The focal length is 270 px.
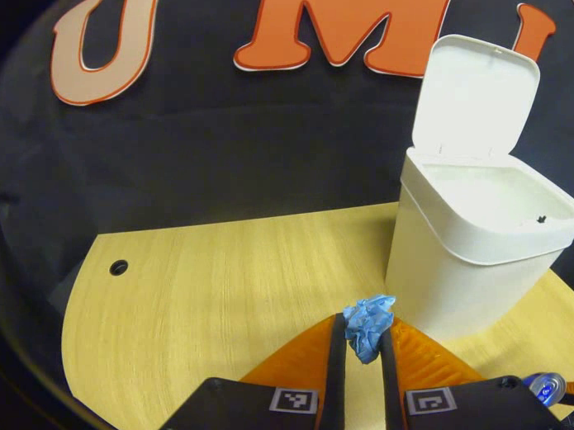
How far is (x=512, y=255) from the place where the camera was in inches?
7.08

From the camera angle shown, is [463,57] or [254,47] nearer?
[463,57]

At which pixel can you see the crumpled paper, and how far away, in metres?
(368, 323), 0.129 metres

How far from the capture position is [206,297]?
44.0cm

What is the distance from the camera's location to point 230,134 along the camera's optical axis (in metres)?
0.438

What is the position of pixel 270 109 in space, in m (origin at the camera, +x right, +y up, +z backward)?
(-0.037, 0.197, -0.413)

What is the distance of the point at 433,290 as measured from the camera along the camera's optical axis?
25.3cm

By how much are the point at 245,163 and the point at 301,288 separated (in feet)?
0.895

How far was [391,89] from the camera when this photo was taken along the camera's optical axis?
0.387m

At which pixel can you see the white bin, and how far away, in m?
(470, 257), 0.190 m

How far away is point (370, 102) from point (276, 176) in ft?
0.776

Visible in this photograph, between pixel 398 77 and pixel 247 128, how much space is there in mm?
282

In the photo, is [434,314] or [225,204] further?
[225,204]

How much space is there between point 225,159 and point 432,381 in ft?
1.556

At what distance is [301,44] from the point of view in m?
0.333

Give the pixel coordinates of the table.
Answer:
(222, 299)

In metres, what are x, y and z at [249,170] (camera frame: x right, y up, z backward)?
(-0.075, 0.093, -0.495)

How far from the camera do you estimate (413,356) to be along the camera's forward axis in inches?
3.65

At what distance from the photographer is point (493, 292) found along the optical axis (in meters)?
0.227

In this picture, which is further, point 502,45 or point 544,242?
point 502,45
